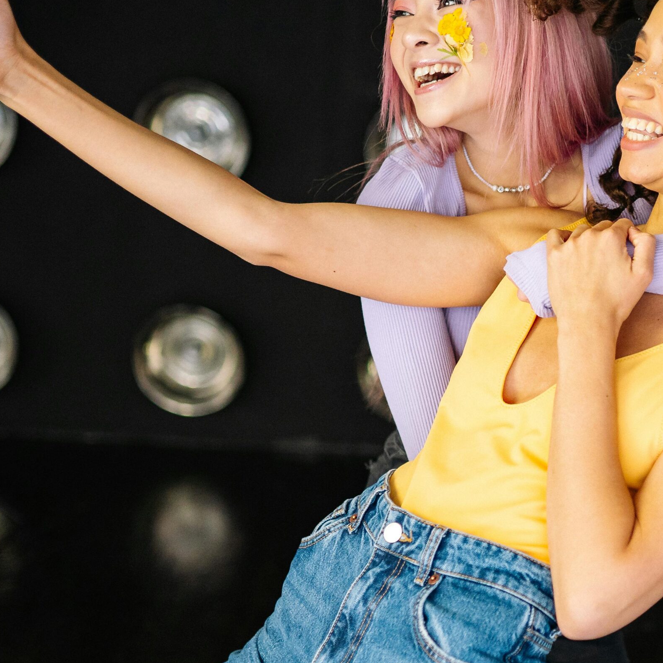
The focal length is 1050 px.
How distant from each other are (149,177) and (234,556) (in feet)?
7.25

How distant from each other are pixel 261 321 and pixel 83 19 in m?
1.26

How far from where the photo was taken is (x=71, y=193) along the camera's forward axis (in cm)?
396

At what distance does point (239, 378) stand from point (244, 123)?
0.95m

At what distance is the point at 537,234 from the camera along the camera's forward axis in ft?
4.46

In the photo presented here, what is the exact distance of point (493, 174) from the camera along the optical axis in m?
1.56

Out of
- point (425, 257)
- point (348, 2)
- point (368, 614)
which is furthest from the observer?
point (348, 2)

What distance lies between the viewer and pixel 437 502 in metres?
1.10

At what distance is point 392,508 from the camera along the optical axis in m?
1.11

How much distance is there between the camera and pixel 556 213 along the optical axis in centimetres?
142

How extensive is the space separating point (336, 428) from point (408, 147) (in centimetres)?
258

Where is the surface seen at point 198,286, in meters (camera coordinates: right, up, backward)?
(-0.51, 0.17, -4.00)

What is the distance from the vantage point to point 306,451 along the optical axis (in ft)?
13.4

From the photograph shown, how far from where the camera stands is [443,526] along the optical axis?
1.08m

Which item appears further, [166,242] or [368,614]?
[166,242]

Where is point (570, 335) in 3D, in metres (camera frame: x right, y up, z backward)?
(0.24, 0.00, -1.04)

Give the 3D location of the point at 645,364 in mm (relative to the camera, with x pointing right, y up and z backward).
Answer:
(323, -34, -1076)

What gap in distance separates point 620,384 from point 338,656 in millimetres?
399

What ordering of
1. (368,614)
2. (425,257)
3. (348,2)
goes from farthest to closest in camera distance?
1. (348,2)
2. (425,257)
3. (368,614)

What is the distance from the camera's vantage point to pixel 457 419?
1.15m

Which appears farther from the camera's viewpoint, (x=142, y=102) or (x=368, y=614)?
(x=142, y=102)

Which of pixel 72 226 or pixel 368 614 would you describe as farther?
pixel 72 226

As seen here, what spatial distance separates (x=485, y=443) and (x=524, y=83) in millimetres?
610
